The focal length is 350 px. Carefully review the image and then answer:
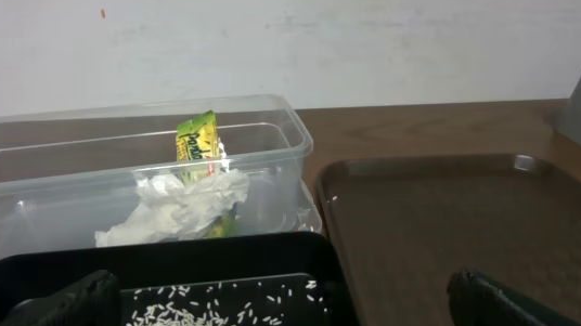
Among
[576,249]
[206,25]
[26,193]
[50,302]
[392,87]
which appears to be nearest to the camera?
[50,302]

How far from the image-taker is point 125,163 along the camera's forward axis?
39.3 centimetres

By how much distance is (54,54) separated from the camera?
52.6 cm

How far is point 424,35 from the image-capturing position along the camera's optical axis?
0.572 m

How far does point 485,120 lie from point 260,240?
46.3cm

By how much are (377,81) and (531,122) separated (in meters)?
0.253

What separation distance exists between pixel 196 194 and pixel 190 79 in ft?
1.075

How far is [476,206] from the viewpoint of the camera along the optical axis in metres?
0.387

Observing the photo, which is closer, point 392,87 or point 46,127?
point 46,127

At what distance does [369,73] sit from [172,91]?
32.7 cm

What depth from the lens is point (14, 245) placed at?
0.928 ft

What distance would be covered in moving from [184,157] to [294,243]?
150 millimetres

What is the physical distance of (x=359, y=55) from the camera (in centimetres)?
57.8

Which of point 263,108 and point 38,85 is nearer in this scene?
point 263,108

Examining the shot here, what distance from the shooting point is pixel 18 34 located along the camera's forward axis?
0.508 m

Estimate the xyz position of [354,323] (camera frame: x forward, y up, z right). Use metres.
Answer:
(0.230, -0.105, 0.042)

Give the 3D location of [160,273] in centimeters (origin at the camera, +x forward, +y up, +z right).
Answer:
(28.8, -9.1, -10.7)

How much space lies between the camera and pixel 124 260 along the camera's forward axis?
279 mm

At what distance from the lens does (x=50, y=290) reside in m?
0.281

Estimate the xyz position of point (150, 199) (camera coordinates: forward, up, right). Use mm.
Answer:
(286, -30, -115)

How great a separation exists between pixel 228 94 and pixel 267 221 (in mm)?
315

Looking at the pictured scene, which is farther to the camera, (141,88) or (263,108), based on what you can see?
(141,88)

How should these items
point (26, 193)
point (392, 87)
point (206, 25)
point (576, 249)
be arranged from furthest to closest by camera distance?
1. point (392, 87)
2. point (206, 25)
3. point (576, 249)
4. point (26, 193)
